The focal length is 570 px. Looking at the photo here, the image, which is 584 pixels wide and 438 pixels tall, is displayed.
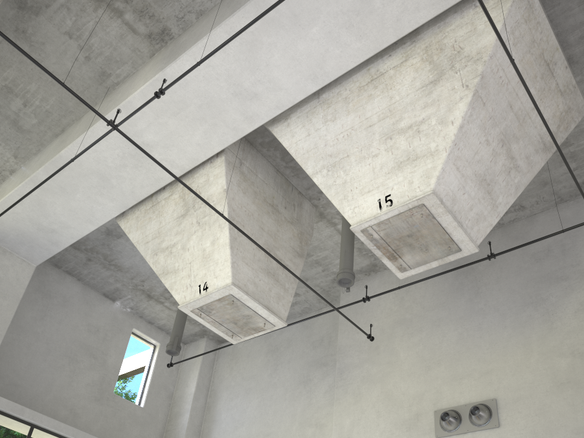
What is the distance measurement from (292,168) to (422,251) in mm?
3452

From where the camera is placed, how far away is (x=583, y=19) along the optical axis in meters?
7.54

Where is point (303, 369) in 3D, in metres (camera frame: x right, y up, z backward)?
(0.26, -3.25, -12.01)

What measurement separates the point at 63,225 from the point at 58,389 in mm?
3642

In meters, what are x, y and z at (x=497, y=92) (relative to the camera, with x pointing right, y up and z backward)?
(2.33, 1.42, -6.67)

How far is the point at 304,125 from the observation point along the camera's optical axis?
800cm

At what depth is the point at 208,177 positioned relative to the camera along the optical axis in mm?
8878

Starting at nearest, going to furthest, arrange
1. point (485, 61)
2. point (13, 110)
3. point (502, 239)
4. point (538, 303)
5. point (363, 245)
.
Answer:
point (485, 61) < point (538, 303) < point (13, 110) < point (502, 239) < point (363, 245)

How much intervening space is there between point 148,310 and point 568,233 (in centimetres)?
929

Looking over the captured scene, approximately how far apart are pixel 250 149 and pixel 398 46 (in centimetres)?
303

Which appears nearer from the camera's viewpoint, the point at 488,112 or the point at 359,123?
the point at 488,112

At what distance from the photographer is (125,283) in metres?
12.8

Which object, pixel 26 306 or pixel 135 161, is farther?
pixel 26 306

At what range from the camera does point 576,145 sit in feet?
29.3

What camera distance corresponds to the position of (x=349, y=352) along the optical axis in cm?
1086

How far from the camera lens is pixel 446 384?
906 centimetres

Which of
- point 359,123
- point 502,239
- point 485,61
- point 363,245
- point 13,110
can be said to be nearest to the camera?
point 485,61

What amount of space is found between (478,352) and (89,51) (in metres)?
7.51

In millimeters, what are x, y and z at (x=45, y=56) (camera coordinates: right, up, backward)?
(-3611, 2355, -8710)

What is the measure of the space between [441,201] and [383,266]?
17.2 feet

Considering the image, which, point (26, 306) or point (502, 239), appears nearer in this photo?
point (502, 239)

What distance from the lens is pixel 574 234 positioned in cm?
928

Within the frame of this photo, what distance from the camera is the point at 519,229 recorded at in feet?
33.0
